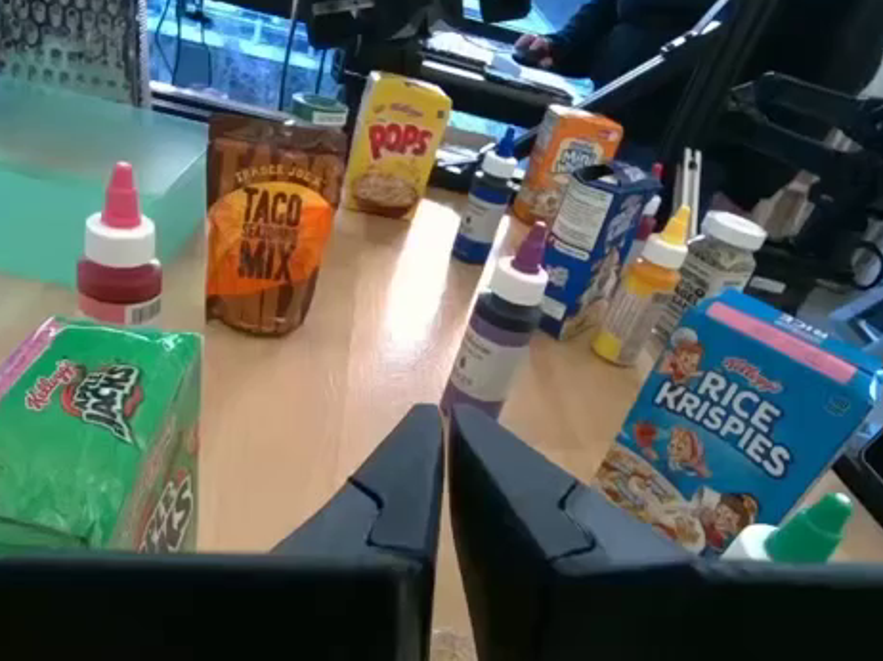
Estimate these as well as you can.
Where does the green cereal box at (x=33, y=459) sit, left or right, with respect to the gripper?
left

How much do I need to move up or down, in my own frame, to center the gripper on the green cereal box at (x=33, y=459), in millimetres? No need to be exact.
down by 5

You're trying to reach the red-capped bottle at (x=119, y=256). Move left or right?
left

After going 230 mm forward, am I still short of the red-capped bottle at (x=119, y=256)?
No.

